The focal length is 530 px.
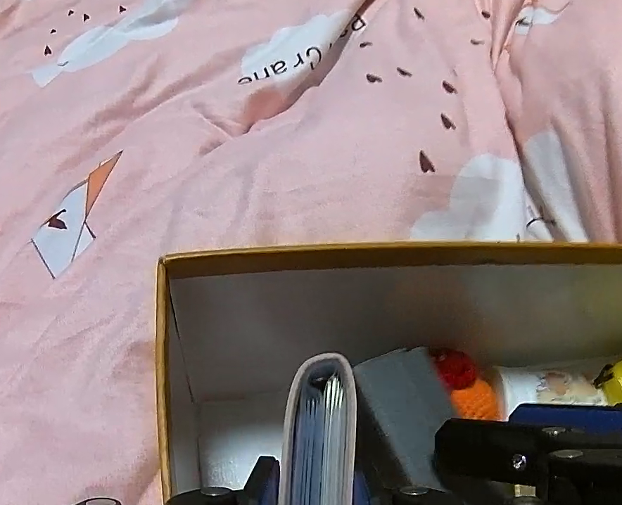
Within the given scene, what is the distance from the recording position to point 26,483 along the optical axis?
7.61 inches

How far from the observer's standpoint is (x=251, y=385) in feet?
0.804

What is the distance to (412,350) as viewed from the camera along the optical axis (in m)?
0.222

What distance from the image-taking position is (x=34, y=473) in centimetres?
19.8

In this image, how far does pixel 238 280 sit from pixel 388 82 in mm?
244

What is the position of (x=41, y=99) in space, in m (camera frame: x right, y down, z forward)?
(-0.283, -0.173, 0.492)

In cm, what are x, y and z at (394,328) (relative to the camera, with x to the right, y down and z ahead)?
(3.6, 3.2, 22.1)

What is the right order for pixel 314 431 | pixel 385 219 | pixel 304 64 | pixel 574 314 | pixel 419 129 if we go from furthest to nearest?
pixel 304 64 → pixel 419 129 → pixel 385 219 → pixel 574 314 → pixel 314 431

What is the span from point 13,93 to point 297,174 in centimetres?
42.0

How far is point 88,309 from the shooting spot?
0.269 meters

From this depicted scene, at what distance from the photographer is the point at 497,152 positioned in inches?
14.19

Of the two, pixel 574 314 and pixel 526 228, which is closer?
pixel 574 314

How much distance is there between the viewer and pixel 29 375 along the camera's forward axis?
0.238 metres

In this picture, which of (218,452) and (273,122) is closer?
(218,452)

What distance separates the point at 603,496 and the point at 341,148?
10.12 inches

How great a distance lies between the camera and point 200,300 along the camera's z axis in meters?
0.185

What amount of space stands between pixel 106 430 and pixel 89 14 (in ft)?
2.098

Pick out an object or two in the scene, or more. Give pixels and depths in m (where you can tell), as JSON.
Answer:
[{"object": "pink duvet", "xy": [245, 121]}, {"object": "pink card holder", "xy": [319, 473], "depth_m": 0.107}, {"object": "open cardboard box", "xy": [169, 367]}]
